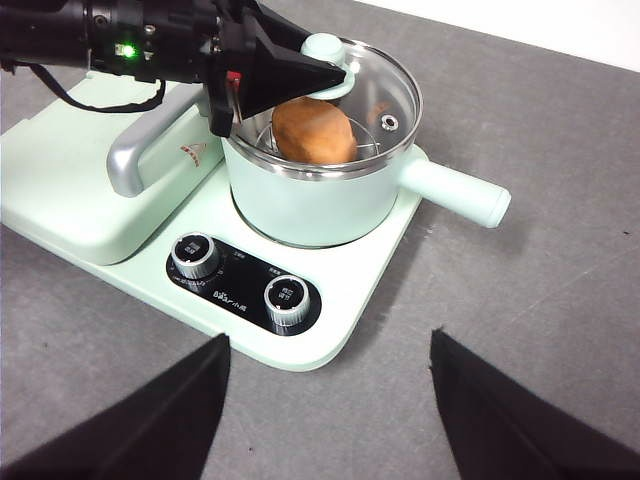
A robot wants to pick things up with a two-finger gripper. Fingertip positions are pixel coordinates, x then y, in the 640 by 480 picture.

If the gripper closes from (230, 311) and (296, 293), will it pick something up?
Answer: No

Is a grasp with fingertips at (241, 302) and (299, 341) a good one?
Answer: No

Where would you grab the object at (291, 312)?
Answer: [[251, 308], [323, 299]]

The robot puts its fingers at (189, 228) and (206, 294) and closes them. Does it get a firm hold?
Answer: Yes

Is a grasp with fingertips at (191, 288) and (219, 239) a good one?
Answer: No

